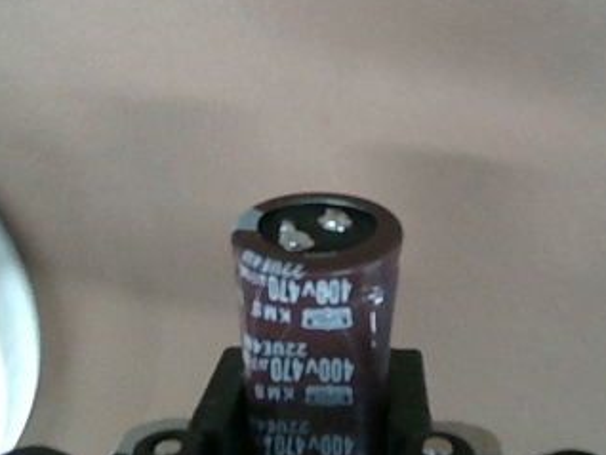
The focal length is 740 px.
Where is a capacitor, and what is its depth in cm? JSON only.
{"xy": [315, 254], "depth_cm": 12.1}
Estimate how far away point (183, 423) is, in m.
0.13
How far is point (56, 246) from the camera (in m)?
0.21
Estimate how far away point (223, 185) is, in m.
0.20
